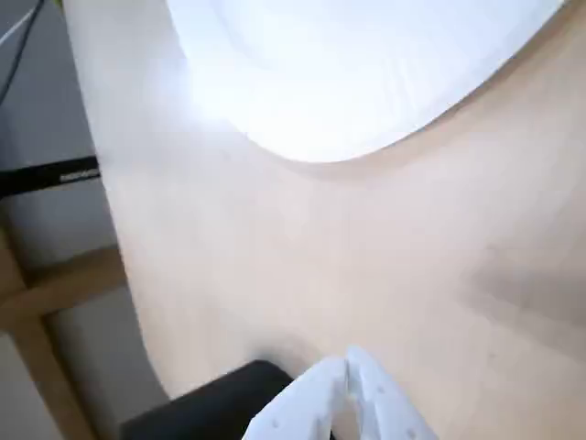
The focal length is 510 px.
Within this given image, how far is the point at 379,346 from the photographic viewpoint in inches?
7.90

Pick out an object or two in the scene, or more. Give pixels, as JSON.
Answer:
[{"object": "pot", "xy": [206, 417]}]
